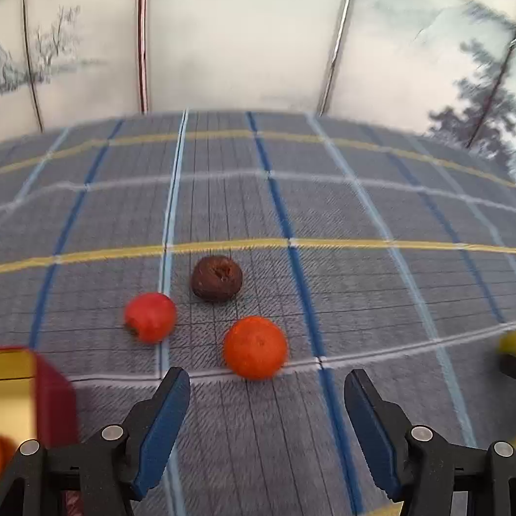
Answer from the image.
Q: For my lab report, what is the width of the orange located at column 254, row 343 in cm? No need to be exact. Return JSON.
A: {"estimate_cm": 4}
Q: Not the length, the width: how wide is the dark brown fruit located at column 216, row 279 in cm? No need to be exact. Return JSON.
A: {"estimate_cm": 4}
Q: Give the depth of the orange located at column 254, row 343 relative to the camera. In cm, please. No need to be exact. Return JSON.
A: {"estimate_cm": 17}
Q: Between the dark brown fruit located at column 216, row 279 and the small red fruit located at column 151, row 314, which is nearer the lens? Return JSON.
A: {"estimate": "small red fruit"}
